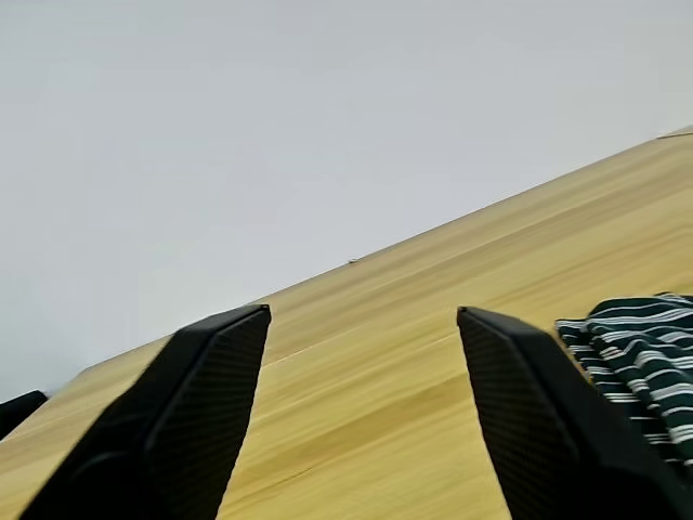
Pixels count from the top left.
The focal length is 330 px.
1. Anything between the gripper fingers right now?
No, nothing held.
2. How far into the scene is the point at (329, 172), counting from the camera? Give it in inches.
28.0 inches
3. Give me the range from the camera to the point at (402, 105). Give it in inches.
27.3 inches
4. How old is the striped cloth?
Can't tell the cloth's age from a photo.
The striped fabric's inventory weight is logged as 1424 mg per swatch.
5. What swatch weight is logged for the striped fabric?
It's logged as 1424 mg per swatch.
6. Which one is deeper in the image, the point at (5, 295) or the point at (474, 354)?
the point at (5, 295)
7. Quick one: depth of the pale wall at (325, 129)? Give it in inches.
26.9 inches
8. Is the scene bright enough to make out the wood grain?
Yes, well lit.
